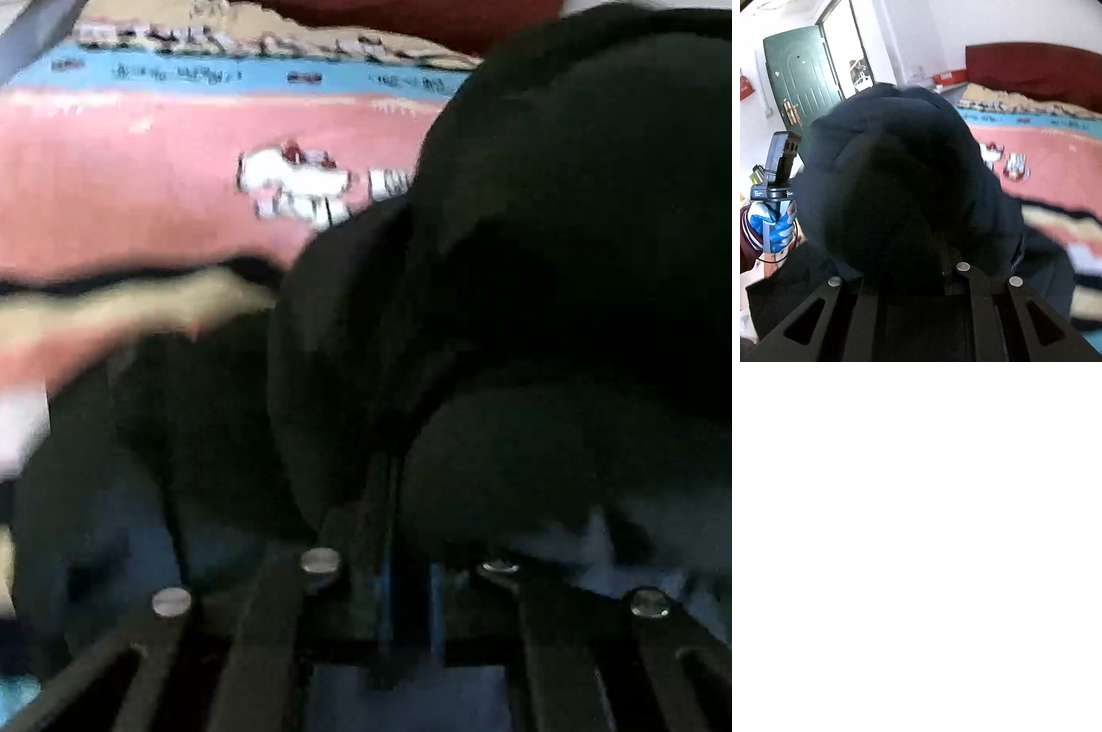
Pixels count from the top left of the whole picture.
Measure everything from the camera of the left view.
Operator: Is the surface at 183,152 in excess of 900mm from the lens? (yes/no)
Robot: no
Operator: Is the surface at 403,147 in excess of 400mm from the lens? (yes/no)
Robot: yes
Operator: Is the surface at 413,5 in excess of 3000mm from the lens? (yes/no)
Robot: no
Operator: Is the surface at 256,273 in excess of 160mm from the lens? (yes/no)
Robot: yes
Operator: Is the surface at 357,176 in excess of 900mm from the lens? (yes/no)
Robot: no
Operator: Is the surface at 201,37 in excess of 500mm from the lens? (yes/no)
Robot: yes
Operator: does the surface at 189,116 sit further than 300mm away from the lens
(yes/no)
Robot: yes
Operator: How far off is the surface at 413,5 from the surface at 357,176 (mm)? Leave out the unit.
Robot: 1042
